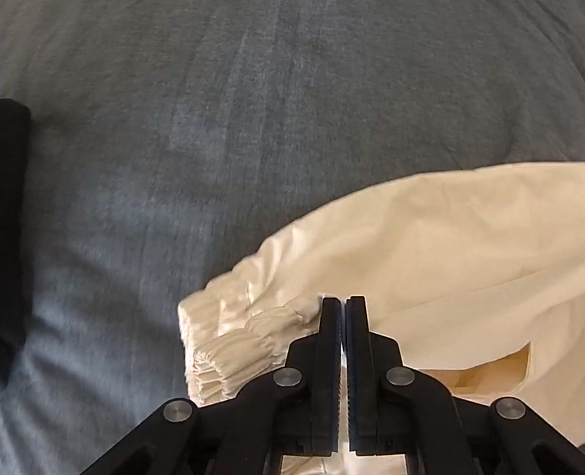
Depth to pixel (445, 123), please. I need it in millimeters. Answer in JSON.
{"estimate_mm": 237}
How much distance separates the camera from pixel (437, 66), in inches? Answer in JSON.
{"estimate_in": 10.0}
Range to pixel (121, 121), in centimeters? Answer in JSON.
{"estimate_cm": 20.5}
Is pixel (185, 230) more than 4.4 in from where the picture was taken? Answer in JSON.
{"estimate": true}
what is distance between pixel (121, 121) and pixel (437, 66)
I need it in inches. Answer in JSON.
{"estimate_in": 9.7}
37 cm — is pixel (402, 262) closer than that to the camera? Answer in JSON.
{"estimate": true}
